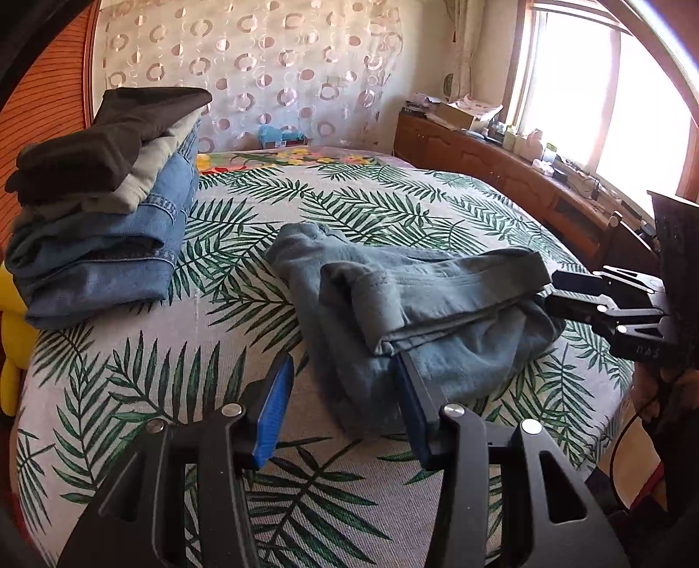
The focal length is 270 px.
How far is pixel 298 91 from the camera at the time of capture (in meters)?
1.475

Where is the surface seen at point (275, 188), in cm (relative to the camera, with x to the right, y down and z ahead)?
(-7.9, -12.6, 29.8)

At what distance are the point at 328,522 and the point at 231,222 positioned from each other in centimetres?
24.5

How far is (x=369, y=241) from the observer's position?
236 millimetres

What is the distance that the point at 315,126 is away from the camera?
1683 millimetres

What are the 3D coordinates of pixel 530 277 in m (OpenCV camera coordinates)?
(0.130, -0.013, 0.156)

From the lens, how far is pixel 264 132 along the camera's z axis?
5.152 feet

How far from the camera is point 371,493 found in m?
0.100

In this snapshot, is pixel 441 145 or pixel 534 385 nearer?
pixel 534 385

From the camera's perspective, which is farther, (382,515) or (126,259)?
(126,259)

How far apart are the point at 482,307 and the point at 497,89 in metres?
2.105

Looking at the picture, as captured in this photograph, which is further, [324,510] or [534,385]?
[534,385]

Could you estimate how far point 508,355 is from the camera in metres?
0.139

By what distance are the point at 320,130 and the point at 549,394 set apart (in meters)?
2.042

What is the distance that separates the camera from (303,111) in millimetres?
1582

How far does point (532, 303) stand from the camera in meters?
0.159

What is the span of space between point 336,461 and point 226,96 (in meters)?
2.001

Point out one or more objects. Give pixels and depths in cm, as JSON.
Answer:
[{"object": "wooden sideboard", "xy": [502, 174], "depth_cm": 119.5}, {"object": "palm-leaf bedspread", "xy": [174, 349], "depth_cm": 13.8}]
